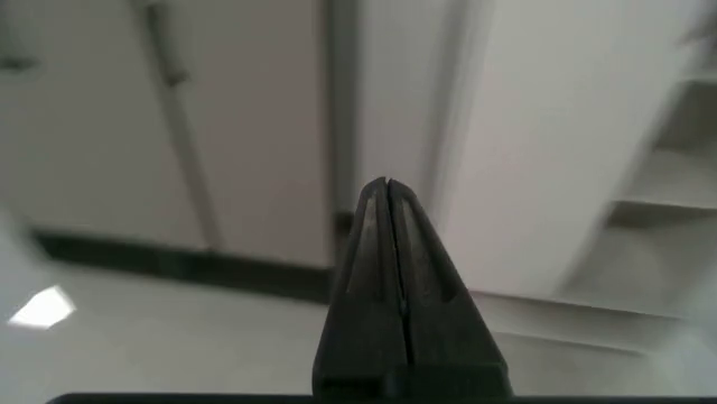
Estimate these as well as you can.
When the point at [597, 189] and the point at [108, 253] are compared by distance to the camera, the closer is the point at [597, 189].
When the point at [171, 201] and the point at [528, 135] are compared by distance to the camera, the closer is the point at [528, 135].
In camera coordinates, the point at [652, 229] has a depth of 74.8 centimeters.
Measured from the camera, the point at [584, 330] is 78.5 centimeters away.
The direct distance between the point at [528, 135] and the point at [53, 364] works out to 96.9 centimeters.
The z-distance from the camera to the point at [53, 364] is 72.5 centimeters.
